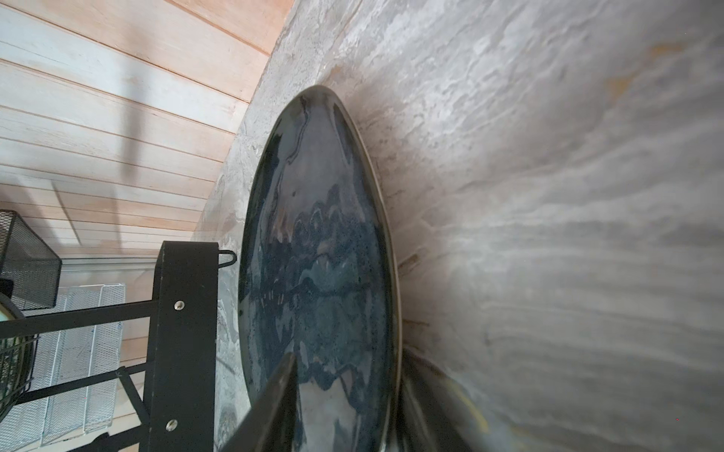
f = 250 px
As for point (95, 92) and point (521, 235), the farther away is point (95, 92).
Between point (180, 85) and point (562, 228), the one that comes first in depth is point (562, 228).
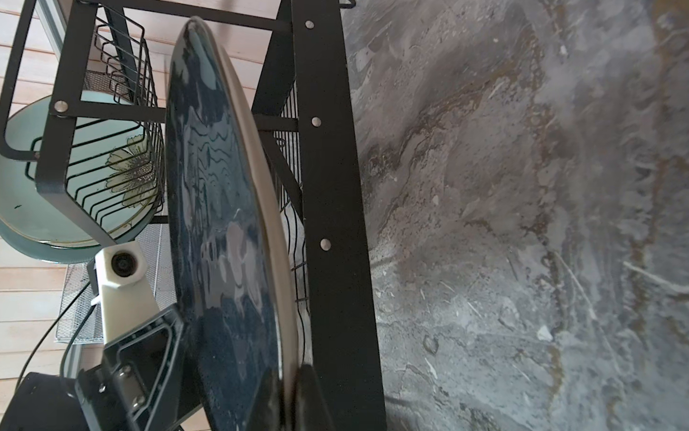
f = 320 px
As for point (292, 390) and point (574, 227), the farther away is point (574, 227).
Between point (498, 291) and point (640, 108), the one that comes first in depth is point (640, 108).
